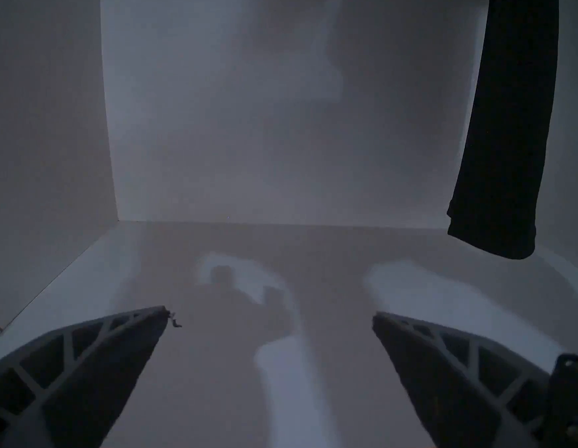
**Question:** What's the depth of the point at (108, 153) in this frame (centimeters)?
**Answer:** 61.2 centimeters

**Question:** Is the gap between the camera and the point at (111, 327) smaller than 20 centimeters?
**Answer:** Yes

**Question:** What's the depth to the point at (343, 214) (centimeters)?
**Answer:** 71.5 centimeters

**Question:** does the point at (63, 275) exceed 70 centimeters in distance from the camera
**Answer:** No

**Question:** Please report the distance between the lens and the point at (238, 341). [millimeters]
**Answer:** 364 millimeters

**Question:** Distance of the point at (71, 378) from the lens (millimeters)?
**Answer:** 60 millimeters

